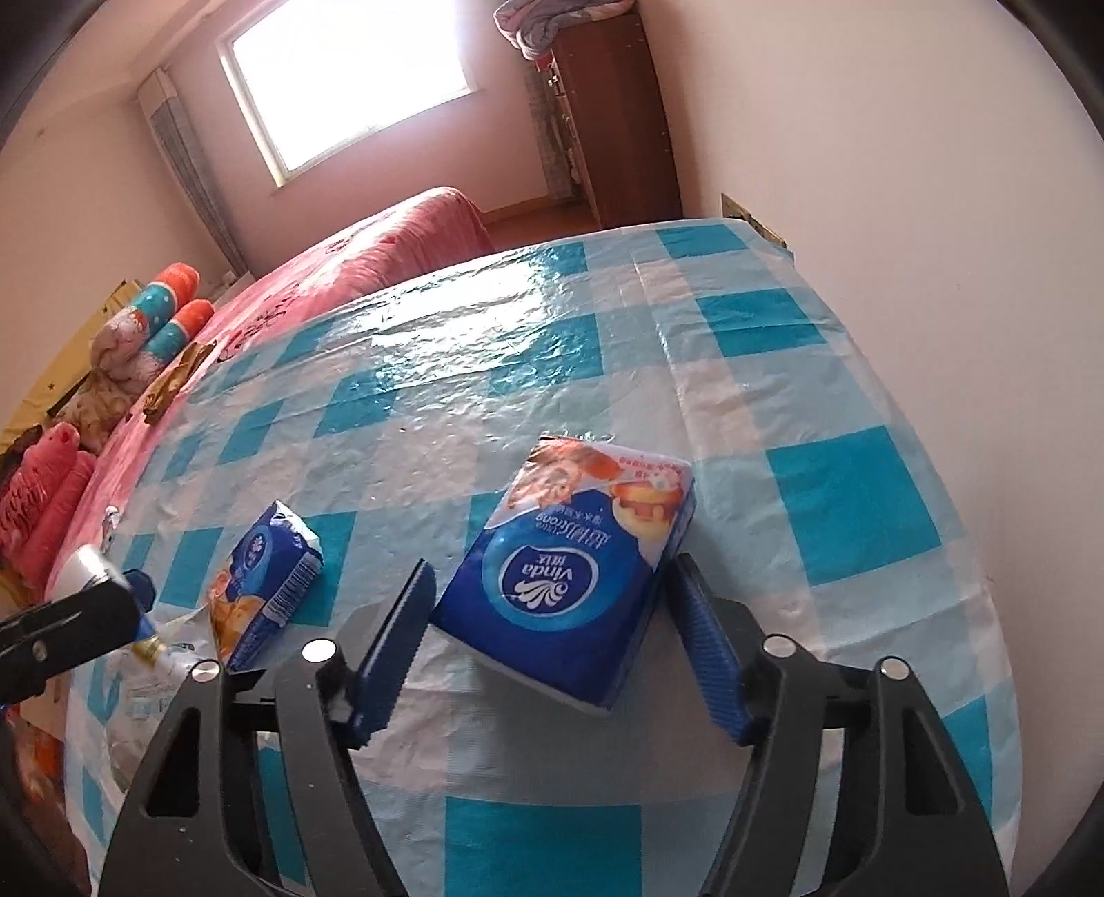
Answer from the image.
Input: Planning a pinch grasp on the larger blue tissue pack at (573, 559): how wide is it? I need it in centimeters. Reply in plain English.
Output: The physical width of the larger blue tissue pack at (573, 559) comes out to 5.2 cm.
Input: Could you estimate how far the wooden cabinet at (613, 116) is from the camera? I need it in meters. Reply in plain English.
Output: The camera is separated from the wooden cabinet at (613, 116) by 1.053 m.
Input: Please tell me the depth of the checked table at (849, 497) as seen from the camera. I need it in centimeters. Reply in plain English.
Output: The range from the camera to the checked table at (849, 497) is 12.3 cm.
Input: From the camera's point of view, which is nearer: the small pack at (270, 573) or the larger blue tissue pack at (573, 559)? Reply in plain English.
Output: Of the small pack at (270, 573) and the larger blue tissue pack at (573, 559), the shallower in depth is the larger blue tissue pack.
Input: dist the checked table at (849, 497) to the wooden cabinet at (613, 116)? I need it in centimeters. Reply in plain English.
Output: The segment joining the checked table at (849, 497) and the wooden cabinet at (613, 116) has a length of 146.6 cm.
